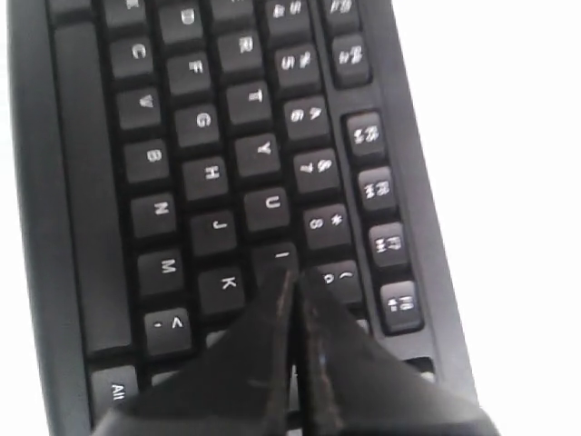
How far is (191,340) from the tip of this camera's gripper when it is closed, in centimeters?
4.6

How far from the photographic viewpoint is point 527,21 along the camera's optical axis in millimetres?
177

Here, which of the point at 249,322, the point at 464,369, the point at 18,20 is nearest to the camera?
the point at 249,322

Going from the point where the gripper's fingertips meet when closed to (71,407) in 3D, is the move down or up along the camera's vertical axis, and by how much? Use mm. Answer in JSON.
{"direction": "down", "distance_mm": 35}

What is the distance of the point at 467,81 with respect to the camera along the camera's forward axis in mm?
174

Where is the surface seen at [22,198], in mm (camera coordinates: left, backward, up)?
(96, -162, 1)

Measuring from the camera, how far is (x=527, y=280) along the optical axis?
0.546ft

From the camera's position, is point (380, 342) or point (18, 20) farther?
point (18, 20)

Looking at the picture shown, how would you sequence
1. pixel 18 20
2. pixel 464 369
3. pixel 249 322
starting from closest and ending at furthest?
pixel 249 322 < pixel 464 369 < pixel 18 20

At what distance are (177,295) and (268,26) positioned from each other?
0.325 feet

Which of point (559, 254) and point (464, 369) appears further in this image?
point (559, 254)

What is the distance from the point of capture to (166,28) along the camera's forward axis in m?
0.16

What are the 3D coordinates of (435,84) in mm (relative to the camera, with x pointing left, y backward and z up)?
(-57, -175, 45)

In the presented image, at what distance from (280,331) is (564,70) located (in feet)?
0.52

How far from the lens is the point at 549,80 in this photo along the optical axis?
0.572 feet

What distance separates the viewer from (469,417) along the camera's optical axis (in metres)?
0.05

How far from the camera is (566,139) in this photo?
6.78 inches

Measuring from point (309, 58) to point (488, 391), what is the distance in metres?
0.14

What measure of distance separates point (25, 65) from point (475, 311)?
18.7 cm

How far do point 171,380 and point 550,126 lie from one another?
0.17 metres

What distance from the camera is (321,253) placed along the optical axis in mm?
151

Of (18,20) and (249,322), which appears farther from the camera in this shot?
(18,20)

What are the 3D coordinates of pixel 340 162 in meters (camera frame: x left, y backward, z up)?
(-0.018, -0.156, 0.013)

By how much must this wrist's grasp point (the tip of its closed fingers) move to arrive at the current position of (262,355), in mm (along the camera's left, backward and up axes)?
(6, 47, 8)

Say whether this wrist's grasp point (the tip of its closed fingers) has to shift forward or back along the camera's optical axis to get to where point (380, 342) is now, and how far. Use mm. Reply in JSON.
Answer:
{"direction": "forward", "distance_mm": 27}

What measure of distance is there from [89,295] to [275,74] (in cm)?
9.9

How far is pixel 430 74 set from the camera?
176mm
